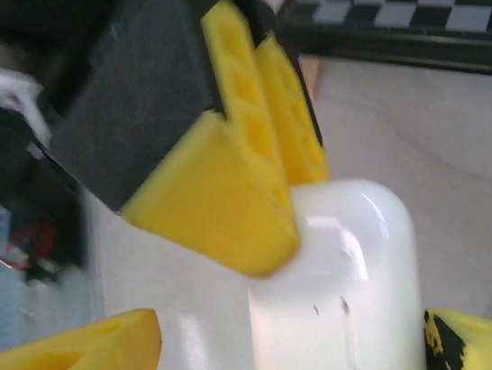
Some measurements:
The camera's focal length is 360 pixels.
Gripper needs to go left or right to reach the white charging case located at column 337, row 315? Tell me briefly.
Hmm, right.

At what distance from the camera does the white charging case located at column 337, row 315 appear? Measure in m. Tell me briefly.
About 0.082 m.

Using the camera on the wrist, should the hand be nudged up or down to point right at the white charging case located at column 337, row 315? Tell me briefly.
Shift up.

